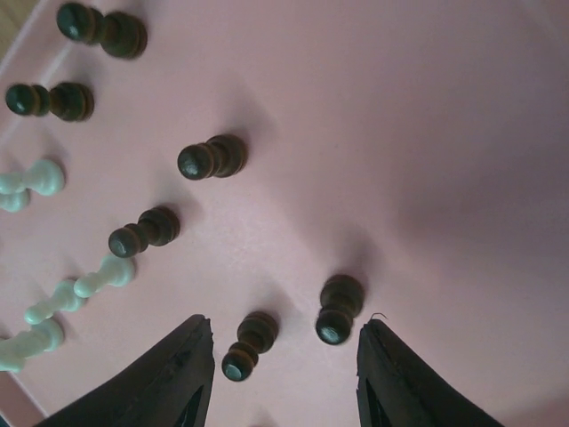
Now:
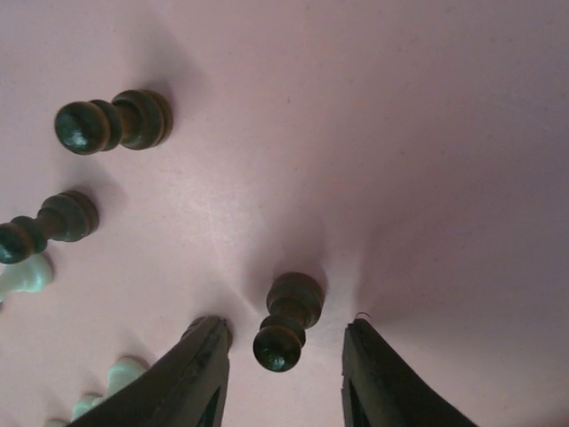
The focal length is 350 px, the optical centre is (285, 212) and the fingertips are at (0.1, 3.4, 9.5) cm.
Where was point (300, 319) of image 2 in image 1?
[350, 308]
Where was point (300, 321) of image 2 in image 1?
[351, 310]
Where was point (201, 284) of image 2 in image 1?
[257, 283]
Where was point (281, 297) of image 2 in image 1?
[334, 292]
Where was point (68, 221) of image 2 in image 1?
[160, 230]
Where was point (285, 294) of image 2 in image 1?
[337, 290]
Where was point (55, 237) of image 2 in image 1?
[151, 241]
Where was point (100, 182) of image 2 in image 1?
[185, 201]
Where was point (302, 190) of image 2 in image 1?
[345, 211]
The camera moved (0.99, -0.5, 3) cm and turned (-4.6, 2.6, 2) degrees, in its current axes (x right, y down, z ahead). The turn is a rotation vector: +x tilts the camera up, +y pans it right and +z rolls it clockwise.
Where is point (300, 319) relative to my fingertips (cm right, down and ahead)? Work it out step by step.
Same point in image 1: (350, 308)
Lens distortion: small
Without the rotation = (350, 308) rotated by (4.6, -2.6, -2) degrees = (335, 276)
Parallax in y = 276 - 319 = -43 px
Pixels from centre = 276 - 212 = 64 px
Depth = (focal length * move down - pixels from centre * move ahead) / parallax = (350 * (-0.5) - 64 * 3) / (-43) = (-175 - 192) / (-43) = -367 / (-43) = 8.5 cm
Right of the camera = (x - centre x) * depth / focal length = (300 - 285) * 8.5 / 350 = 0.4 cm
Down from the camera = (y - centre y) * depth / focal length = (319 - 212) * 8.5 / 350 = 2.6 cm
Offset = (right, down, depth) - fingertips = (0.4, 2.6, 8.5) - (0.1, 3.4, 9.5) = (0.3, -0.8, -1.0) cm
Would the fingertips close on that exact spot? maybe
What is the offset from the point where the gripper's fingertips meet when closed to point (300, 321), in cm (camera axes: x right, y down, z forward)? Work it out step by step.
Same point in image 1: (351, 310)
Lens distortion: small
Without the rotation = (351, 310) rotated by (4.6, -2.6, -2) degrees = (336, 278)
Parallax in y = 278 - 321 = -43 px
Pixels from centre = 278 - 212 = 66 px
Depth = (focal length * move down - pixels from centre * move ahead) / parallax = (350 * (-0.5) - 66 * 3) / (-43) = (-175 - 198) / (-43) = -373 / (-43) = 8.7 cm
Right of the camera = (x - centre x) * depth / focal length = (300 - 285) * 8.7 / 350 = 0.4 cm
Down from the camera = (y - centre y) * depth / focal length = (321 - 212) * 8.7 / 350 = 2.7 cm
Offset = (right, down, depth) - fingertips = (0.4, 2.7, 8.7) - (0.1, 3.4, 9.5) = (0.3, -0.7, -0.8) cm
Would the fingertips close on that exact spot? yes
